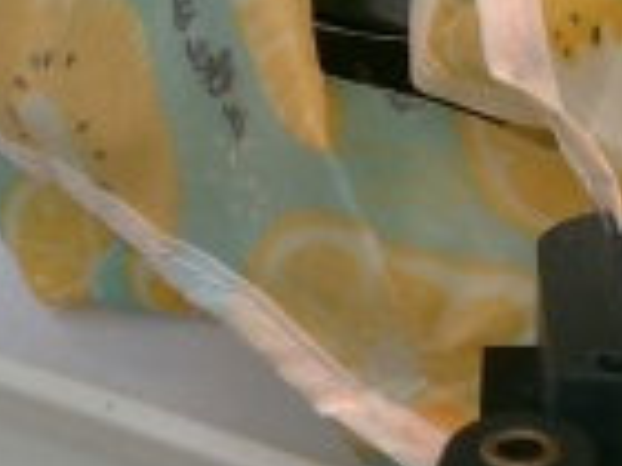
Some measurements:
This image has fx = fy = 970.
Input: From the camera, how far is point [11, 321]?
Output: 21.5 cm
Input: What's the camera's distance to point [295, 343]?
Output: 13.3 cm
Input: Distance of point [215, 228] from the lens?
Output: 14.3 cm
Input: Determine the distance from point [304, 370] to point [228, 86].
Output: 4.1 cm
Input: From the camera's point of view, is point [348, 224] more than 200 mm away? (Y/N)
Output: N
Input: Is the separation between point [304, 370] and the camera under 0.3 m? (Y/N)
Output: Y
